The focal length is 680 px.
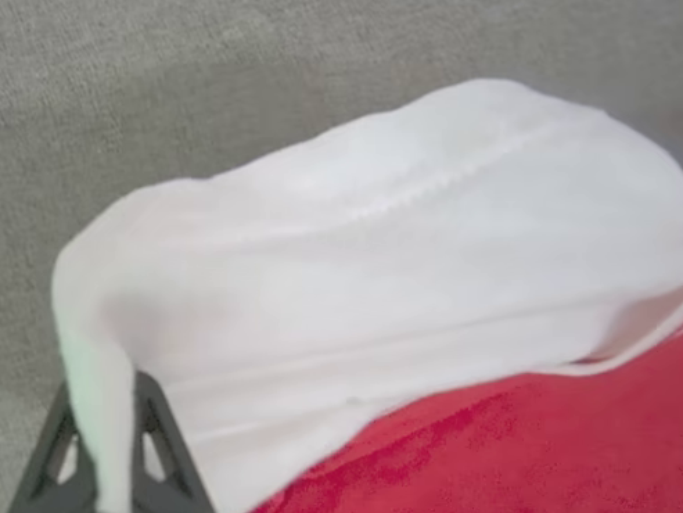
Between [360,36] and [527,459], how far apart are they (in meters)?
0.145

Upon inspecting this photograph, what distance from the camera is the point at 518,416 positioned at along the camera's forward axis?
230 millimetres

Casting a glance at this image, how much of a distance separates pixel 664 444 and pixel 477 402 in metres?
0.064

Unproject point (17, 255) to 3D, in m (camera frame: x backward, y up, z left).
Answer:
(-0.197, 0.001, 0.099)

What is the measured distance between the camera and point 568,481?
0.233 meters

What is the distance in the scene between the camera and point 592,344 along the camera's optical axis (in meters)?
0.241

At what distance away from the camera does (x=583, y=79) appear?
0.271m

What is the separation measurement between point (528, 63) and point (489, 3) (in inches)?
0.99

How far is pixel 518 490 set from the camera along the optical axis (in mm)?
226

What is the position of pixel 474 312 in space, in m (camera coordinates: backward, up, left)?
(-0.215, -0.016, -0.036)

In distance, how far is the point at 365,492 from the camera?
0.677ft

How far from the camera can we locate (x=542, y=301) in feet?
0.749

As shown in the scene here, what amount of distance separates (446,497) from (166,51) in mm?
164

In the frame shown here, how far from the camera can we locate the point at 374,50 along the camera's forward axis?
24.7 centimetres

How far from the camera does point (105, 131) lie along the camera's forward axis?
0.212m

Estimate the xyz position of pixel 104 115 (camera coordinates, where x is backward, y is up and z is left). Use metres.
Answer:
(-0.212, 0.046, 0.075)

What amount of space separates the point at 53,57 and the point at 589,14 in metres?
0.190
